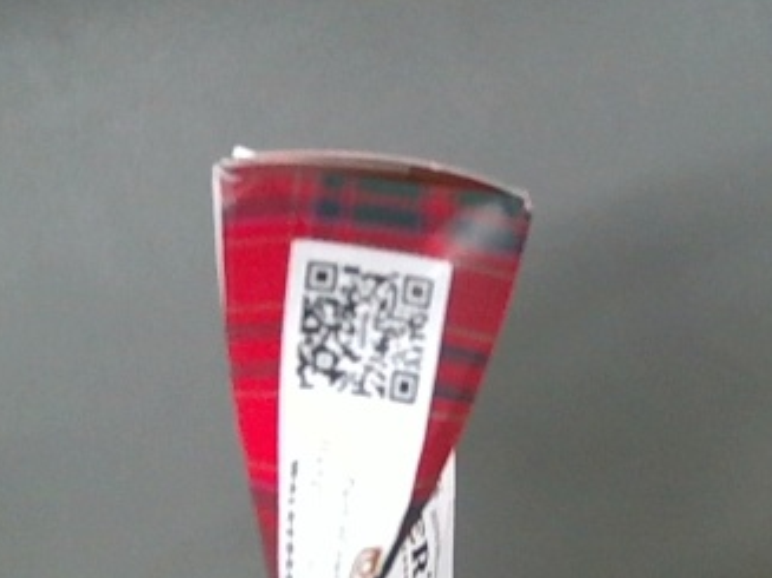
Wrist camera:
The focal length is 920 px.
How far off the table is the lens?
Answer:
0.488 m
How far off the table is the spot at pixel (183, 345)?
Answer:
0.000 m
